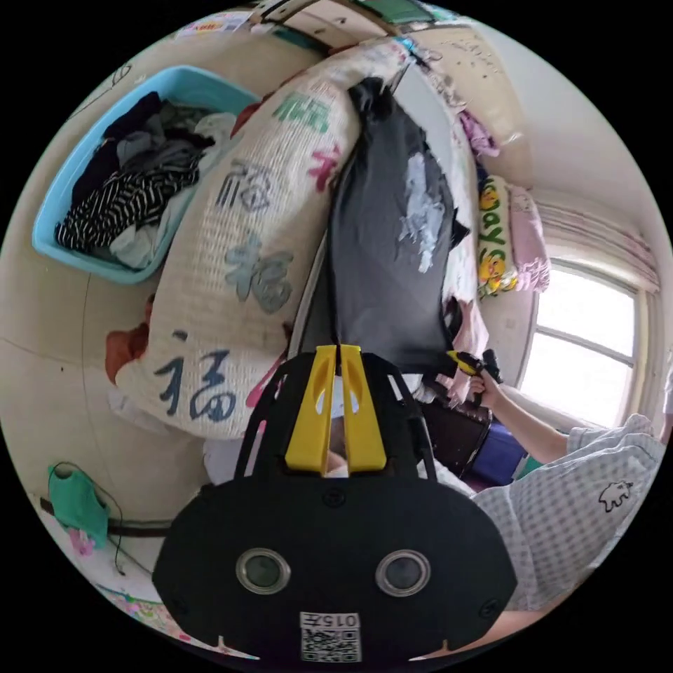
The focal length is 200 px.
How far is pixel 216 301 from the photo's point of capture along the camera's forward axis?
19.4 cm

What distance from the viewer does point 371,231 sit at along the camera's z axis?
12.61 inches

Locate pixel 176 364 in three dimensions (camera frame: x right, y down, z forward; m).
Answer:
(-0.188, 0.026, 0.182)

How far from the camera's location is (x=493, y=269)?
1.17m

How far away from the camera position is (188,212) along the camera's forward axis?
17.6 cm

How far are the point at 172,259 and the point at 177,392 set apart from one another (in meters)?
0.16

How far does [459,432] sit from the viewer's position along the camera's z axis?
1156 mm

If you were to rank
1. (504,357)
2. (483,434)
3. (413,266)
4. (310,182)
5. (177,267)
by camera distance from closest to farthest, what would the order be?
(177,267) < (310,182) < (413,266) < (483,434) < (504,357)

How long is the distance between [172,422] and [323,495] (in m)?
0.26

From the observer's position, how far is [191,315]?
183mm

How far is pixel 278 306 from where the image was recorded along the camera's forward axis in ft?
0.82

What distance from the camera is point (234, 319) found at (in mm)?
210

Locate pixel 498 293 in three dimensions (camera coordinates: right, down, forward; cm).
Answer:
(161.6, -49.7, 156.2)

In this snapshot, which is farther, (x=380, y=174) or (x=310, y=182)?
(x=380, y=174)

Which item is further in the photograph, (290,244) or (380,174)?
(380,174)

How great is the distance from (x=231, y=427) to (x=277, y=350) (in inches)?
5.01

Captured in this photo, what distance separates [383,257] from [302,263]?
0.18 metres

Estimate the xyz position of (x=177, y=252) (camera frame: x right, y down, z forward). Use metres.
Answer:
(-0.198, -0.111, 0.177)

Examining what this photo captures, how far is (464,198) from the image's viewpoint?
820 millimetres

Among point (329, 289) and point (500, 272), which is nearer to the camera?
point (329, 289)

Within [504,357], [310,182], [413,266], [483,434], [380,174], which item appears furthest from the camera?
[504,357]

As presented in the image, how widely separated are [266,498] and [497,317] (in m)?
2.27

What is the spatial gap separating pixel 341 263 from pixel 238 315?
0.558ft
